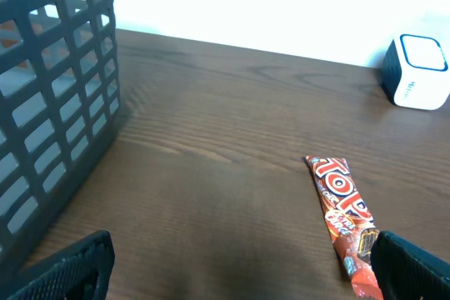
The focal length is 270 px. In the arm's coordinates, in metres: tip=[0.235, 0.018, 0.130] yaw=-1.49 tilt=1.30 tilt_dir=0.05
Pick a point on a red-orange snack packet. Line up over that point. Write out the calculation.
Red-orange snack packet: at (353, 232)
Where the gripper would land: below the image
Error right in the image ≈ 0.119 m
Error up in the image ≈ 0.086 m
Image right, in the arm's axes = (cos(yaw), sin(yaw)) = (cos(-1.49), sin(-1.49)) = (0.081, -0.997)
Image up, in the arm's axes = (-sin(yaw), cos(yaw)) = (0.997, 0.081)
Move = error right * image right + error up * image up = 0.119 * (0.081, -0.997) + 0.086 * (0.997, 0.081) = (0.095, -0.112) m
New position = tip + move = (0.235, 0.018) + (0.095, -0.112) = (0.330, -0.094) m
Distance to move = sqrt(0.095^2 + (-0.112)^2) = 0.147 m
Lined up before moving (within 0.02 m)? 0.147 >= 0.02, so no
